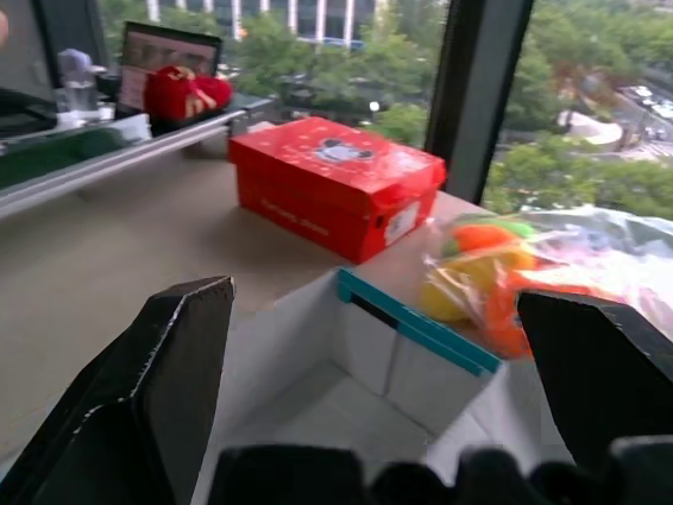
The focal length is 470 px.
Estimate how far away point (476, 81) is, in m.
0.795
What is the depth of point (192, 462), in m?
0.073
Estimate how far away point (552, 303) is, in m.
0.089
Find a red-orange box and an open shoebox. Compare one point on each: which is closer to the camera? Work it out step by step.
Red-orange box: at (333, 184), depth ≈ 48.5 cm
Open shoebox: at (363, 382), depth ≈ 33.8 cm
Comparison: 33.8 < 48.5
Answer: open shoebox
